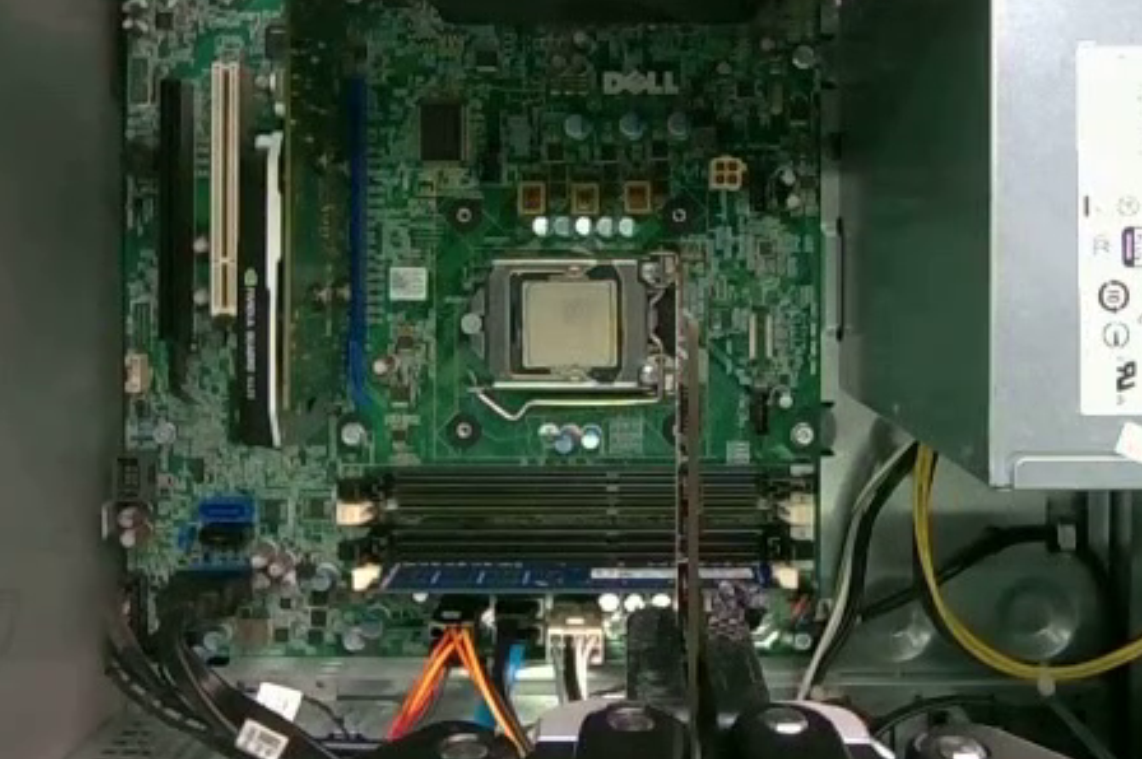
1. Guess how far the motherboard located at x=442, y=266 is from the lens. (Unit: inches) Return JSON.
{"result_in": 13.9}
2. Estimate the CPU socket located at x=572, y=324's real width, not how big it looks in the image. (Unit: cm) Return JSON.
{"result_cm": 4.6}
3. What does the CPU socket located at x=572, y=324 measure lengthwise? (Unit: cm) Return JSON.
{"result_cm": 6.6}
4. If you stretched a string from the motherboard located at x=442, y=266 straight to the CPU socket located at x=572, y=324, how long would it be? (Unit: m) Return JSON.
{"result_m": 0.050}
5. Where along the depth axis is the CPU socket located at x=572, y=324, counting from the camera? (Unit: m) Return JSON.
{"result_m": 0.347}
